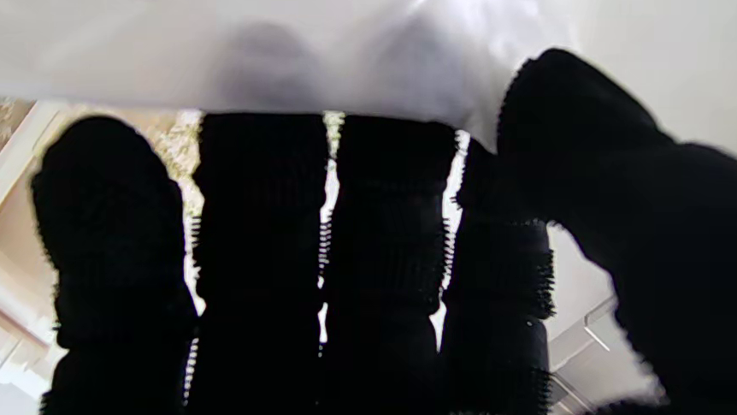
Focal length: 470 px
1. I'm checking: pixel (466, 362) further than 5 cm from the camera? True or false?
true
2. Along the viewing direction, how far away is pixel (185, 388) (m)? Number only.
0.09
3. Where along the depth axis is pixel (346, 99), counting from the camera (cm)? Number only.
9
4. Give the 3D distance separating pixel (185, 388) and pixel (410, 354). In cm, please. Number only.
4
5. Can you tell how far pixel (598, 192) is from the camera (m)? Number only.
0.07
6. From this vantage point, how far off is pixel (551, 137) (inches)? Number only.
3
